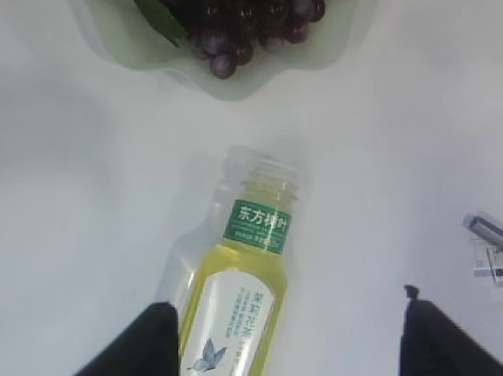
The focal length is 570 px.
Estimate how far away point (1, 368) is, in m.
0.39
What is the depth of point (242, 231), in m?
0.37
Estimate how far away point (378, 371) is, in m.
0.41
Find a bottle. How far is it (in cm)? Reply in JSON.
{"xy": [237, 295], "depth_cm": 35.2}
